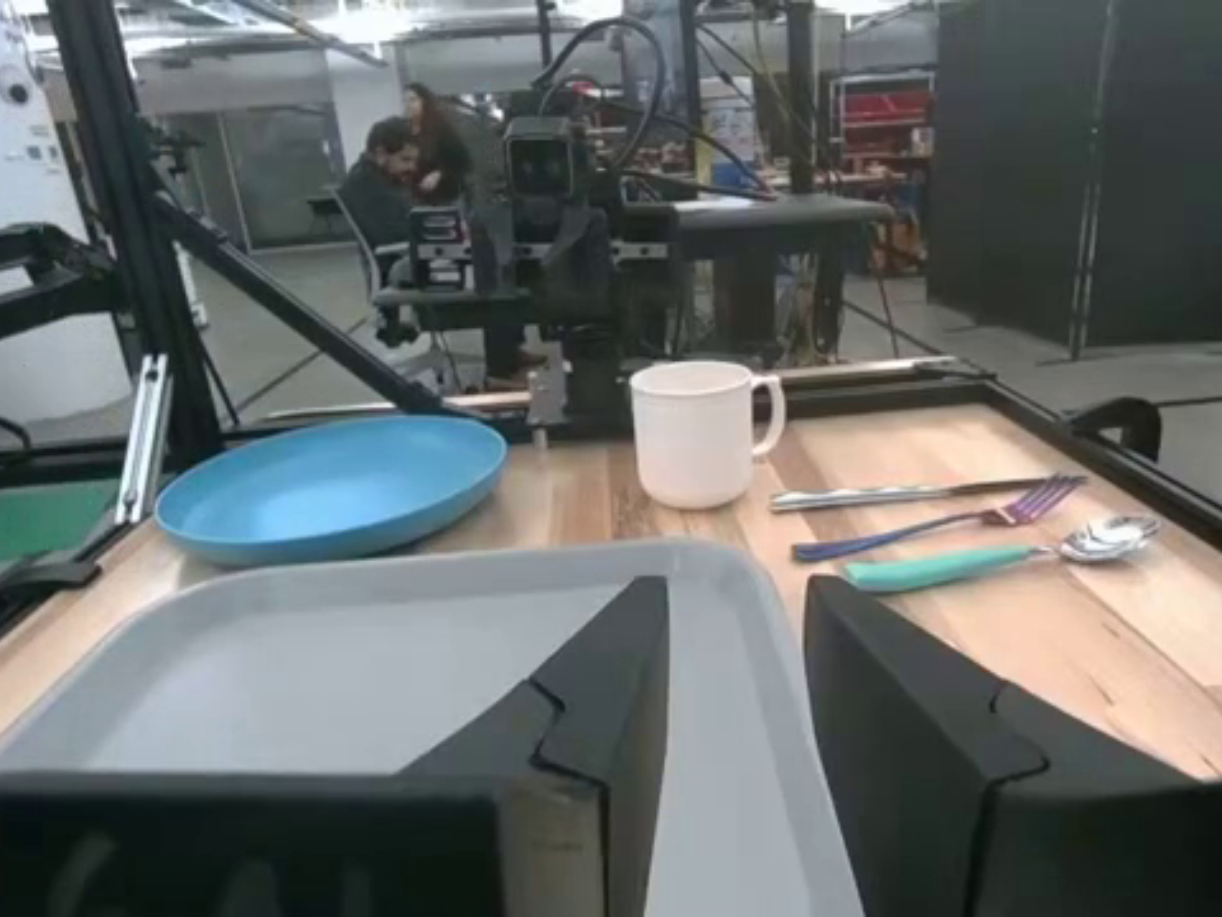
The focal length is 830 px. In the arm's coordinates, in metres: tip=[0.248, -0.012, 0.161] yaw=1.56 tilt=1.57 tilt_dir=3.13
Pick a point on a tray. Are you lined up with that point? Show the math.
Tray: pixel (301, 671)
Going straight down, the gripper lands: below the image
Gap right in the image ≈ -0.202 m
Gap up in the image ≈ 0.272 m
Image right, in the arm's axes = (cos(yaw), sin(yaw)) = (cos(1.56), sin(1.56)) = (0.011, 1.000)
Image up, in the arm's axes = (-sin(yaw), cos(yaw)) = (-1.000, 0.011)
Move = gap right · image right + gap up · image up = -0.202 · (0.011, 1.000) + 0.272 · (-1.000, 0.011) = (-0.274, -0.199) m
New position = tip + move = (0.248, -0.012) + (-0.274, -0.199) = (-0.026, -0.211) m
Length of the move = √((-0.274)² + (-0.199)²) = 0.339 m
Lined up (within 0.02 m)? 0.339 ≥ 0.02, so no
